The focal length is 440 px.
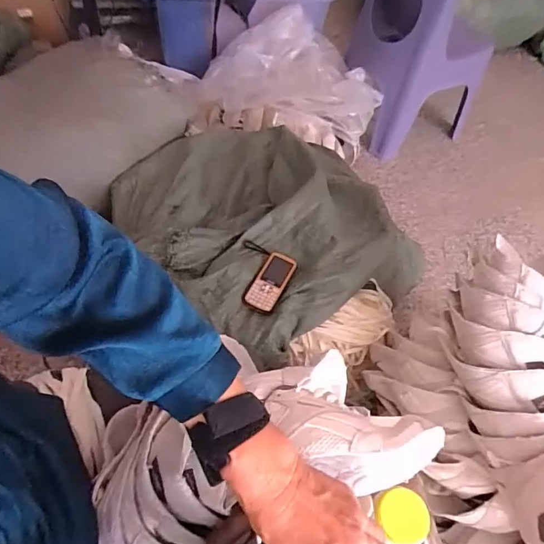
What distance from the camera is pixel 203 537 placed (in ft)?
1.34

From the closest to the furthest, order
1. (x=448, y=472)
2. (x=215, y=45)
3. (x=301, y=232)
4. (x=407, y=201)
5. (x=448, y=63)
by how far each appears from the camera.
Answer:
(x=448, y=472), (x=301, y=232), (x=448, y=63), (x=407, y=201), (x=215, y=45)

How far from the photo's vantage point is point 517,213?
1.32 meters

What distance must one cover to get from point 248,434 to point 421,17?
3.764 feet

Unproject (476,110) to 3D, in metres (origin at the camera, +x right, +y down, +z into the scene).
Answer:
(0.715, -0.565, 1.545)

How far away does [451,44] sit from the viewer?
115.3cm

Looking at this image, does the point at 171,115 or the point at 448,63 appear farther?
the point at 448,63

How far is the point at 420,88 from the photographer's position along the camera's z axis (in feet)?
4.08

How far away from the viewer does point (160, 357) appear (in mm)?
307

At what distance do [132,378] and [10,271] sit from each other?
0.376 ft

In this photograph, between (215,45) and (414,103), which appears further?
(215,45)

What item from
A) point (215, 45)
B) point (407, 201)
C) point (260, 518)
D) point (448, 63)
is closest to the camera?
point (260, 518)

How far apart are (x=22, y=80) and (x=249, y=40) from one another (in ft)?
2.00

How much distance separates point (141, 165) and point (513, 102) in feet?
4.74

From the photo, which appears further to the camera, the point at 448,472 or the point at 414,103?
the point at 414,103

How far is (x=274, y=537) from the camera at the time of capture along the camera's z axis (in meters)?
0.31

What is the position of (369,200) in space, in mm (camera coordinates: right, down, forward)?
(194, -143, 872)

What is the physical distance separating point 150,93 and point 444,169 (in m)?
0.92

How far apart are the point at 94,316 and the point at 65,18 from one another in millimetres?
1573

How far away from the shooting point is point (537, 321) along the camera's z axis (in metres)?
0.57

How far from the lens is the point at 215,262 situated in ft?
2.60

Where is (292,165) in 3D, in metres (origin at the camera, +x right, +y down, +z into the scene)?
(0.048, -0.248, 1.021)

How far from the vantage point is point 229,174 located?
1.04 m
